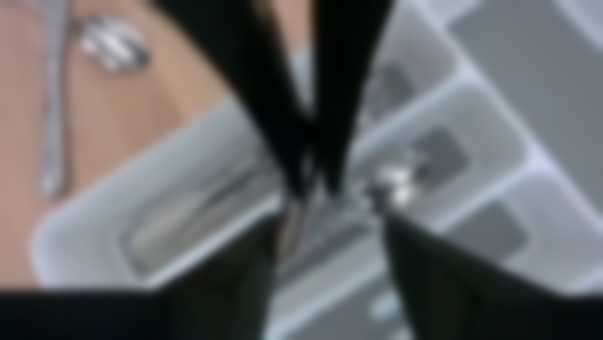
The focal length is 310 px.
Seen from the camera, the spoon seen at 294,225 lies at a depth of 9.9 centimeters.
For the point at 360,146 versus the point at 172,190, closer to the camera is the point at 360,146.
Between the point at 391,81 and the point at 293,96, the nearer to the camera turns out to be the point at 293,96.
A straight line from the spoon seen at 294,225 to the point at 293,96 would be 4.5 centimeters long.
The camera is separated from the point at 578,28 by 20.8 centimeters.
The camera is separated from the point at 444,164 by 20.0 centimeters.
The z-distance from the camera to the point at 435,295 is 7.2 centimeters.
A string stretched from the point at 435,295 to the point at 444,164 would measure 14.7 centimeters.
